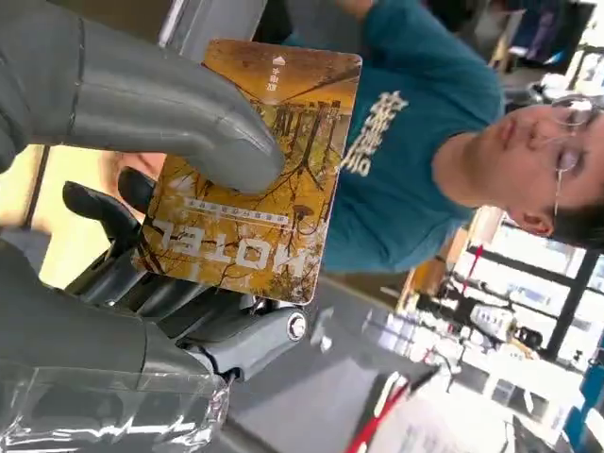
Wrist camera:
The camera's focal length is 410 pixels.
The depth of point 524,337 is three hundred sixty-seven centimetres.
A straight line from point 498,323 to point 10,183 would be three hundred ninety-eight centimetres long.
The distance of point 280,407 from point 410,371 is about one hundred nine centimetres.
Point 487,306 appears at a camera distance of three hundred seventy-six centimetres.
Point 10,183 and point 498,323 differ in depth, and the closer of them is point 10,183.
